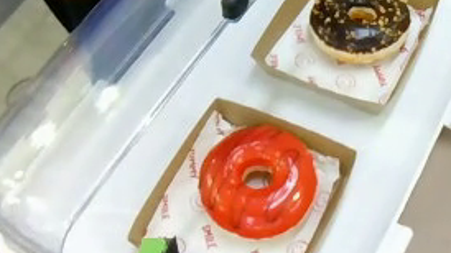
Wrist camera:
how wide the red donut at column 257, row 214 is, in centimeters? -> roughly 8.8 cm
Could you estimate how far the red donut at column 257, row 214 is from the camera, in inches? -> roughly 16.9 in
